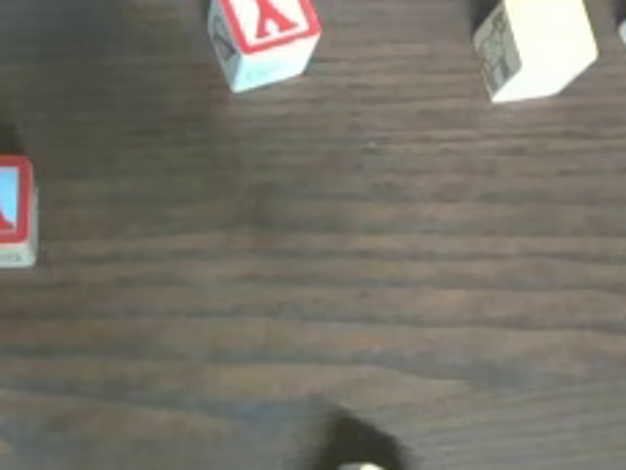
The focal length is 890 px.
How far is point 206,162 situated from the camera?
326 mm

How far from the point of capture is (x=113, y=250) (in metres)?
0.310

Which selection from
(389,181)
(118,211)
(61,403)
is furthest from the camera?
(389,181)

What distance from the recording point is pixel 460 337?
32.9cm

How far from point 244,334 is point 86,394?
0.193ft

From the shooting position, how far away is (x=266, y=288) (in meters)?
0.318

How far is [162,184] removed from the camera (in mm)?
320

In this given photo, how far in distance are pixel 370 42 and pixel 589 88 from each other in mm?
89

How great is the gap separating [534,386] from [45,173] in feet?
0.630

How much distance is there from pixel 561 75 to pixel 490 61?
26 mm

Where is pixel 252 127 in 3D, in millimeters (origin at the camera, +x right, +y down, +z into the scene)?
(-24, -40, 334)

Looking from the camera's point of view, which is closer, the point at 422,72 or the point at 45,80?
the point at 45,80

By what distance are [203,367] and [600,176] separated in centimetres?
17.1

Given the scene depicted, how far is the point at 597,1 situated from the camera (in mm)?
381

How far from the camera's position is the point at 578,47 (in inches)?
13.25

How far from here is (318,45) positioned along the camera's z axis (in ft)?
1.144

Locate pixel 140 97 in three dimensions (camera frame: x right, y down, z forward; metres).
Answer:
(-0.065, -0.051, 0.328)

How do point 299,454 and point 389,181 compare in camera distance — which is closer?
point 299,454

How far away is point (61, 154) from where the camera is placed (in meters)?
0.315

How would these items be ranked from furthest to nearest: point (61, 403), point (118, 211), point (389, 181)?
point (389, 181), point (118, 211), point (61, 403)

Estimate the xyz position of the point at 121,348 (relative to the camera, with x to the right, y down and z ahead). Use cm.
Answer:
(-6.7, 3.9, 30.1)

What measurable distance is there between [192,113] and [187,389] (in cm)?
10.2

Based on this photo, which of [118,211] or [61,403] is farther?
[118,211]
